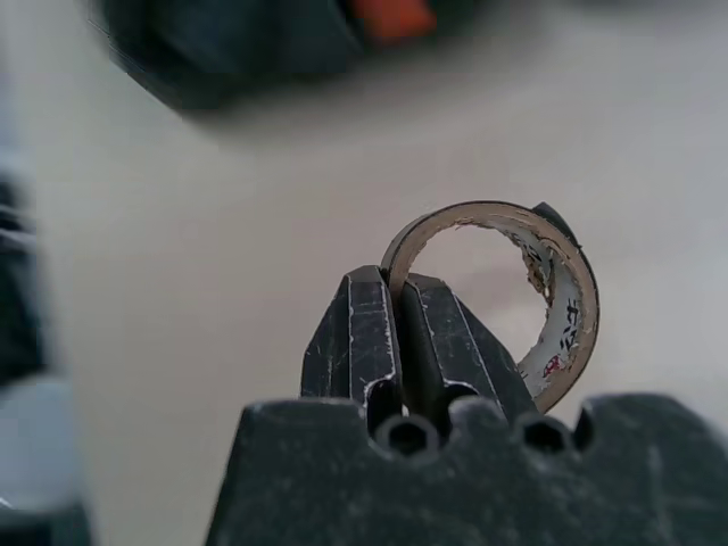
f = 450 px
[request] Find the distance between the spot at pixel [478, 366] and the camera. Answer in mm.
[reply] Around 66 millimeters.
[request] The spot at pixel [447, 299] is how far from the camera, in mm?
[reply] Around 83 millimeters.
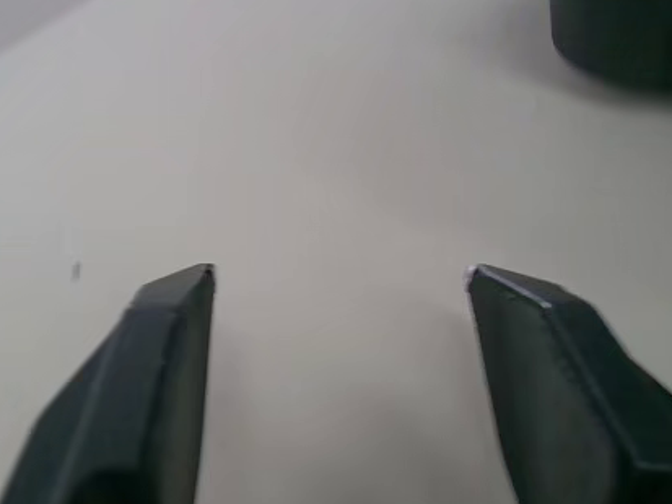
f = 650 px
[request] Find the distance between the spot at pixel [648, 85] and the camera. Answer in mm.
[reply] Around 153 millimeters.
[request] The spot at pixel [46, 413] is how far from the camera, in mm?
[reply] Around 64 millimeters.
